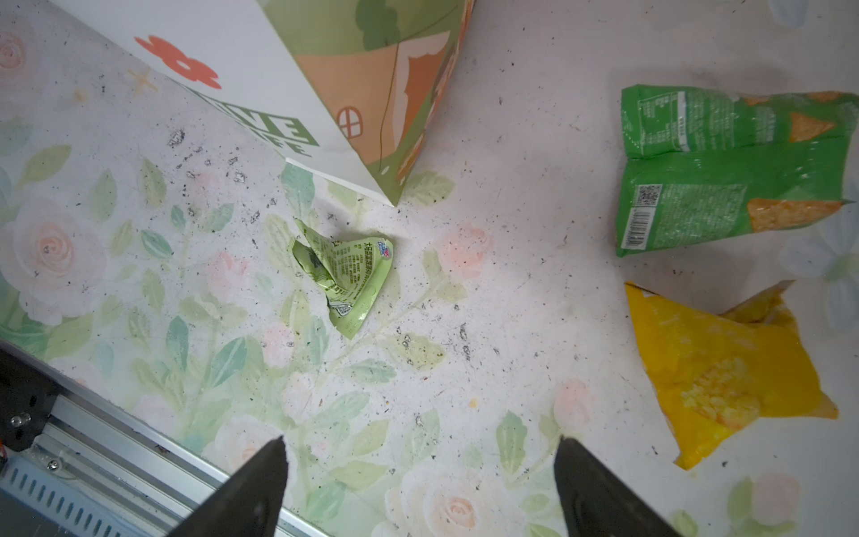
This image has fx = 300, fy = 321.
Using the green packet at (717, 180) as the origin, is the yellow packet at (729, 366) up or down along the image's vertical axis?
down
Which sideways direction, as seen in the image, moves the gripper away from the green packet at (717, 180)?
left
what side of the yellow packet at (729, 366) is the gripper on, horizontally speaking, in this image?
left
